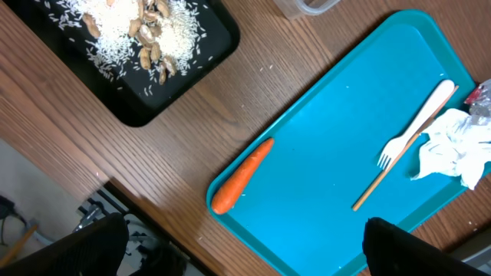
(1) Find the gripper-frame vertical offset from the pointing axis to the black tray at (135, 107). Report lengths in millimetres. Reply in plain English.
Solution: The up/down move of the end effector in its own frame that lines it up with the black tray at (135, 107) is 40mm down.
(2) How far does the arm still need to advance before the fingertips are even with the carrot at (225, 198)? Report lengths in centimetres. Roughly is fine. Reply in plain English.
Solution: Looking down the gripper's axis, the fingertips are behind the carrot at (225, 198) by 21cm.
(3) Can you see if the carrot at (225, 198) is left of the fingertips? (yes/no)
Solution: Yes.
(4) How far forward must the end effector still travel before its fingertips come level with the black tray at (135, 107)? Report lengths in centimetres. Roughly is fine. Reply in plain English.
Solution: To be level with the black tray at (135, 107), the gripper must still advance 25cm.
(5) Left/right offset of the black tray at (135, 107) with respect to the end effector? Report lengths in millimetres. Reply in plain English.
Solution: The lateral offset of the black tray at (135, 107) from the gripper fingertips is 153mm to the left.
